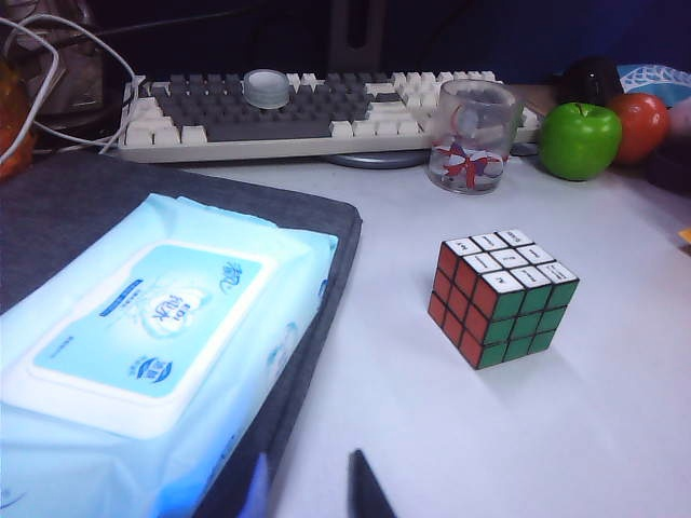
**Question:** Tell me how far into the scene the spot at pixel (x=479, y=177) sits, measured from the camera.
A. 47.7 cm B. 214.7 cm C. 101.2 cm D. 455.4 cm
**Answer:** A.

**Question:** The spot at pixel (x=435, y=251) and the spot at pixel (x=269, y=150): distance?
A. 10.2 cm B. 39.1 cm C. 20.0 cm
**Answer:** C.

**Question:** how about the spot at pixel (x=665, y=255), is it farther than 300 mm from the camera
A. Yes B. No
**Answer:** A.

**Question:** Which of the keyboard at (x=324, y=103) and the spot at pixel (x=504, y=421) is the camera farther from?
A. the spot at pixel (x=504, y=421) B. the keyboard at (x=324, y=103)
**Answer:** B.

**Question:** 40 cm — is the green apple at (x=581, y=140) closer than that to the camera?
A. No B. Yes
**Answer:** A.

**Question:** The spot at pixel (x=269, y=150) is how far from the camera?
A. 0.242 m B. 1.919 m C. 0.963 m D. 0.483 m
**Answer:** D.

